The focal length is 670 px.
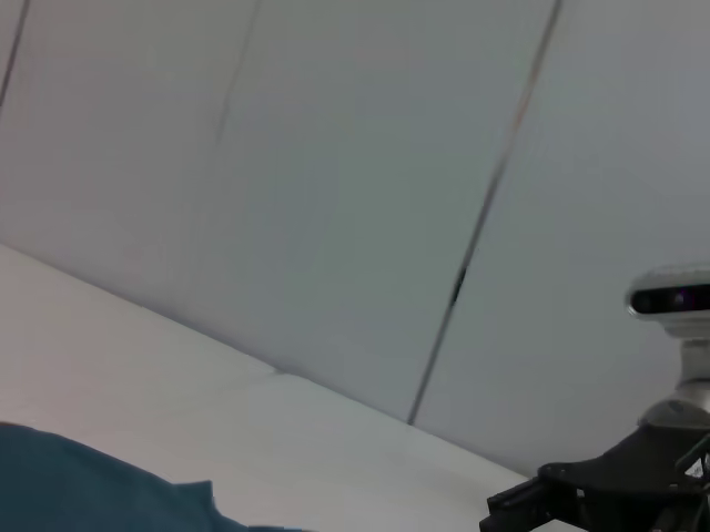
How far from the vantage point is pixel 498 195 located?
810mm

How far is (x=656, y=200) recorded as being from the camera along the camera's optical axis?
2.459 ft

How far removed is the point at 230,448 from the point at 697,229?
21.21 inches

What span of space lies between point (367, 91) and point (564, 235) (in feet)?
1.008

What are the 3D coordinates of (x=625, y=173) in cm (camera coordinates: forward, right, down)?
(76.0, 30.9, -10.9)

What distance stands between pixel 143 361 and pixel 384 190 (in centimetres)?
35.9

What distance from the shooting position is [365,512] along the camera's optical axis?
57.8cm

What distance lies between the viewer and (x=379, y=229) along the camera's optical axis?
864 mm

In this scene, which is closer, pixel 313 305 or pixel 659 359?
pixel 659 359

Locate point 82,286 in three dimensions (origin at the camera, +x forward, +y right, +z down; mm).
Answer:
(998, -389, 23)

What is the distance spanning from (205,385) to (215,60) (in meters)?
0.471

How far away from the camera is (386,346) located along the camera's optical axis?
0.861m

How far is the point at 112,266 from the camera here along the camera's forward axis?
102.0cm

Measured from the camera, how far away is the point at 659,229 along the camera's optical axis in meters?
0.749

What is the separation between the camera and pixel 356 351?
0.876 meters

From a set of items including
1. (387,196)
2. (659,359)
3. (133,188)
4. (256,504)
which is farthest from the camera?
(133,188)

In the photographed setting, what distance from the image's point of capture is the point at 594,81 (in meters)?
0.770

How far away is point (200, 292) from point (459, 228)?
38.2cm

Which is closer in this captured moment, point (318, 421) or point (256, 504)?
point (256, 504)

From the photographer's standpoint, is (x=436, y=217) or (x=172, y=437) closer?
(x=172, y=437)

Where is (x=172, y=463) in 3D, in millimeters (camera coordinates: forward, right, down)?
(552, -142, 157)

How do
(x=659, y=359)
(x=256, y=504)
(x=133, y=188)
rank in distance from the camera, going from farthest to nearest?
(x=133, y=188), (x=659, y=359), (x=256, y=504)

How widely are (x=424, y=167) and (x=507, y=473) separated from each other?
0.379 metres
